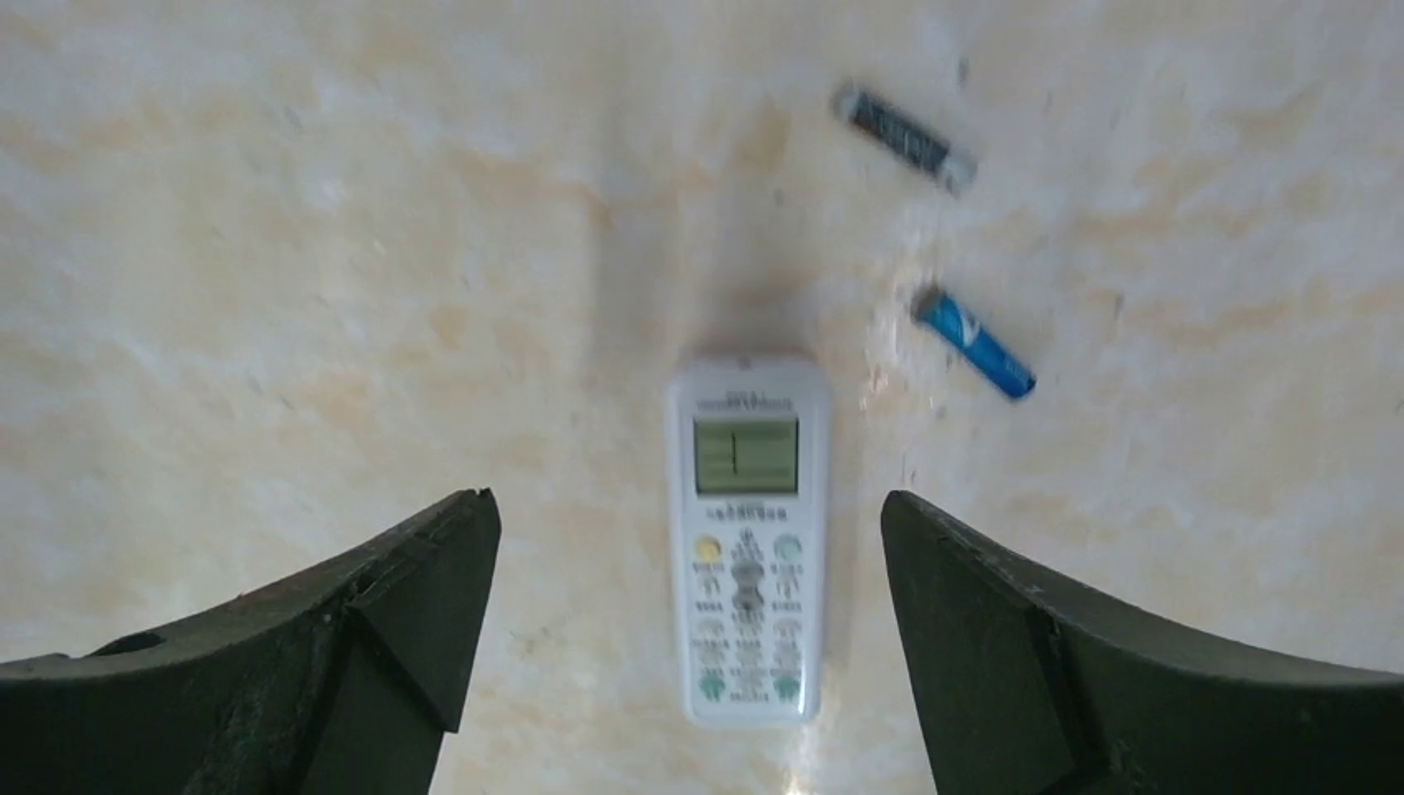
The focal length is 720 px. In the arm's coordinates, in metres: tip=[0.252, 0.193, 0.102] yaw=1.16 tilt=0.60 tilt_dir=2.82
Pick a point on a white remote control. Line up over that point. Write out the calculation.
White remote control: at (749, 539)
Going straight down, the gripper lands at: (700, 411)
Gap right in the picture ~ 0.015 m
Gap up in the picture ~ -0.042 m
Picture right, in the arm's axes = (cos(yaw), sin(yaw)) = (cos(1.16), sin(1.16)) = (0.399, 0.917)
Picture up, in the arm's axes = (-sin(yaw), cos(yaw)) = (-0.917, 0.399)
Move = gap right * picture right + gap up * picture up = 0.015 * (0.399, 0.917) + (-0.042) * (-0.917, 0.399) = (0.044, -0.003) m
New position = tip + move = (0.252, 0.193) + (0.044, -0.003) = (0.296, 0.190) m
Distance to move = sqrt(0.044**2 + (-0.003)**2) = 0.044 m
Lined up before moving (within 0.02 m)? 0.044 >= 0.02, so no
